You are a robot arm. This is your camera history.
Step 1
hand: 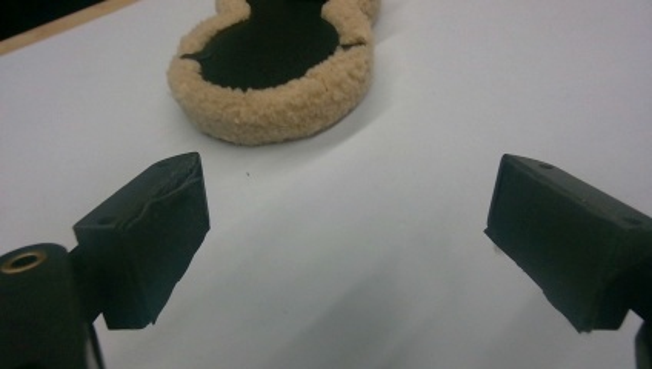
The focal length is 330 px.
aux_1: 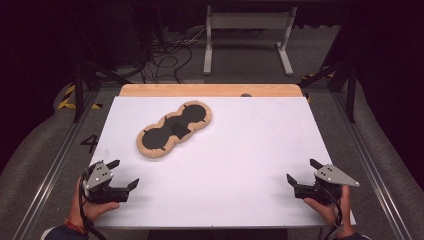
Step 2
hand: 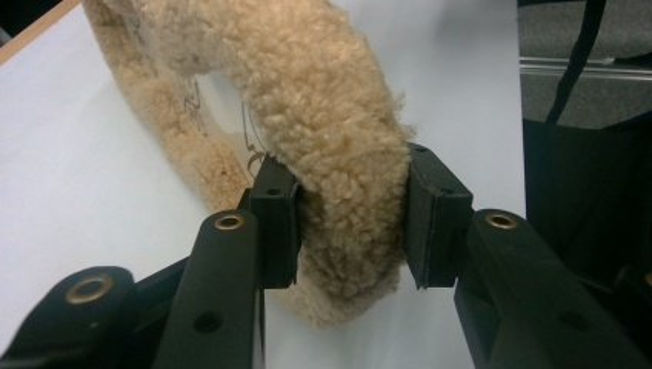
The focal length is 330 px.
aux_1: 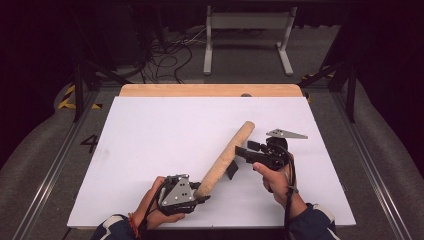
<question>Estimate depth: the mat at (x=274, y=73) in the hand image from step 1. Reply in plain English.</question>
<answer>Roughly 0.195 meters.</answer>
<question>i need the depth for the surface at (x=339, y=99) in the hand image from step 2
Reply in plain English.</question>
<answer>Looks like 0.094 meters.</answer>
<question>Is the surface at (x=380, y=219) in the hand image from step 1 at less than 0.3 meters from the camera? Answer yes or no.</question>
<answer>yes</answer>
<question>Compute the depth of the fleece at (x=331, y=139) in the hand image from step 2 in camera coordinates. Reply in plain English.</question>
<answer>That's 0.092 meters.</answer>
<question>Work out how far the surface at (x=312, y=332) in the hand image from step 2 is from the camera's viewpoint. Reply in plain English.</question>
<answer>The depth is 0.150 meters.</answer>
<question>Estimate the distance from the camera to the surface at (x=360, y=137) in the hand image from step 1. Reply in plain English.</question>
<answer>It's roughly 0.190 meters from the lens.</answer>
